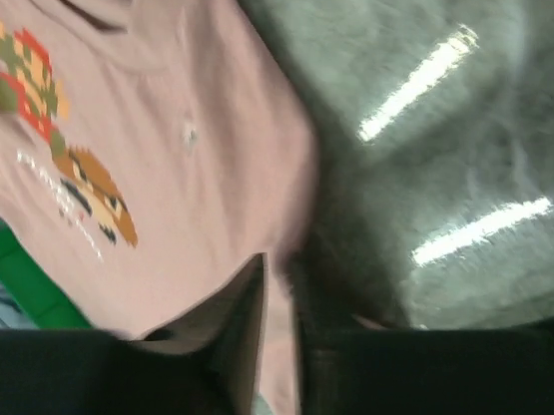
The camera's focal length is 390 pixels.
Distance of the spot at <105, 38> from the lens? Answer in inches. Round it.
8
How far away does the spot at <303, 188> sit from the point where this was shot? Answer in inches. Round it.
7
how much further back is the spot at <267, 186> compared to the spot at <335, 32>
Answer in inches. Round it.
2
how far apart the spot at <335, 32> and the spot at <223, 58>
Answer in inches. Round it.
2
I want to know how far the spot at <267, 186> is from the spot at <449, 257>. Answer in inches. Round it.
3
